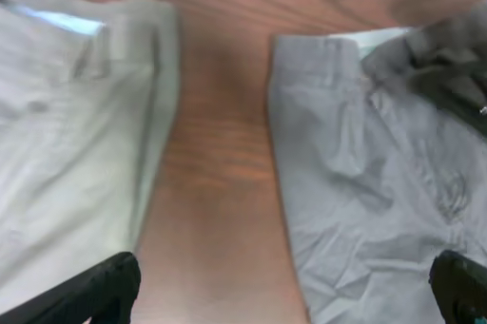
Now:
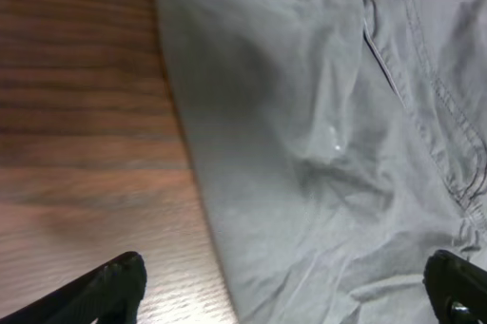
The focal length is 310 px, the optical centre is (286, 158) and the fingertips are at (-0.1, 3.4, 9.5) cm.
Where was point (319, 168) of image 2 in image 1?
[344, 177]
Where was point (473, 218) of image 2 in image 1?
[457, 226]
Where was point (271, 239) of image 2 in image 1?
[312, 210]
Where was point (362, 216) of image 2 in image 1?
[371, 208]
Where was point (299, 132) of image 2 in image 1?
[332, 155]
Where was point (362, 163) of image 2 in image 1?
[372, 179]
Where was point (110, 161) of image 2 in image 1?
[237, 160]
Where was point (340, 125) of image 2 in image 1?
[357, 155]
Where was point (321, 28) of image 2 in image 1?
[343, 103]
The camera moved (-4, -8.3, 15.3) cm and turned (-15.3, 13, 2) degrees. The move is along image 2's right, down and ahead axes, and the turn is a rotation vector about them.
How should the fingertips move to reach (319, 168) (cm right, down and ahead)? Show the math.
Match in image 1: (344, 177)
Lens distortion: small
Without the rotation = (344, 177) rotated by (15.3, -13, -2) degrees = (272, 92)
Parallax in y = 92 - 168 = -76 px
Pixels from centre = 92 - 158 = -66 px
Depth = (focal length * move down - pixels from centre * move ahead) / parallax = (310 * (-8.3) - (-66) * 15.3) / (-76) = (-2573 - (-1009.8)) / (-76) = -1563.2 / (-76) = 20.6 cm
Right of the camera = (x - centre x) * depth / focal length = (319 - 286) * 20.6 / 310 = 2.2 cm
Down from the camera = (y - centre y) * depth / focal length = (168 - 158) * 20.6 / 310 = 0.7 cm
From the fingertips = (right, down, depth) - fingertips = (2.2, 0.7, 20.6) - (-0.1, 3.4, 9.5) = (2.3, -2.7, 11.1) cm
Between the fingers? no
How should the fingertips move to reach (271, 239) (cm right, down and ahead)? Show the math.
Match in image 1: (312, 210)
Lens distortion: small
Without the rotation = (312, 210) rotated by (15.3, -13, -2) degrees = (241, 127)
Parallax in y = 127 - 239 = -112 px
Pixels from centre = 127 - 158 = -31 px
Depth = (focal length * move down - pixels from centre * move ahead) / parallax = (310 * (-8.3) - (-31) * 15.3) / (-112) = (-2573 - (-474.3)) / (-112) = -2098.7 / (-112) = 18.7 cm
Right of the camera = (x - centre x) * depth / focal length = (271 - 286) * 18.7 / 310 = -0.9 cm
Down from the camera = (y - centre y) * depth / focal length = (239 - 158) * 18.7 / 310 = 4.9 cm
From the fingertips = (right, down, depth) - fingertips = (-0.9, 4.9, 18.7) - (-0.1, 3.4, 9.5) = (-0.8, 1.5, 9.2) cm
Between the fingers? no
